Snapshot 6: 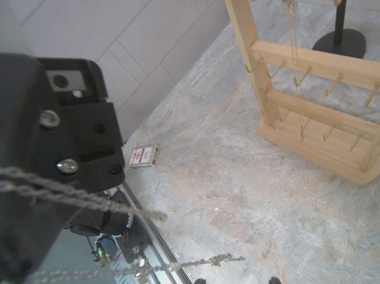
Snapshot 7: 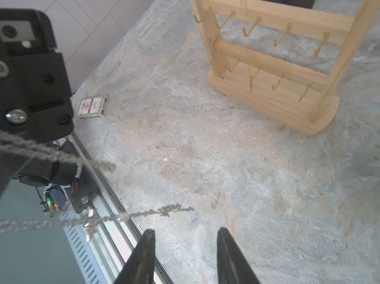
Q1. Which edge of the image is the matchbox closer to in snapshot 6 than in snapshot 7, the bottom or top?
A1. bottom

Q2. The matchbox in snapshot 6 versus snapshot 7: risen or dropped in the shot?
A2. dropped

